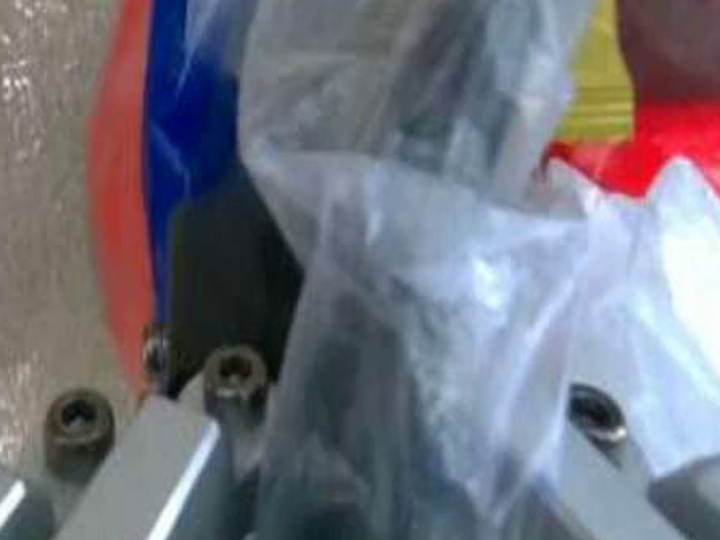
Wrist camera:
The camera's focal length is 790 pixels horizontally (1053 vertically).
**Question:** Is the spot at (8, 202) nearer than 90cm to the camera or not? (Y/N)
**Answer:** Y

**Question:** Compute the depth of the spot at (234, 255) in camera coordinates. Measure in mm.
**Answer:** approx. 120mm

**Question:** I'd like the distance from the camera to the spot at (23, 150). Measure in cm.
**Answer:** approx. 39.1cm

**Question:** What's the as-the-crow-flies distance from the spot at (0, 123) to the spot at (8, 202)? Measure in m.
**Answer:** approx. 0.032m

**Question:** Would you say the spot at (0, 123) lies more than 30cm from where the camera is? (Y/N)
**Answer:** Y

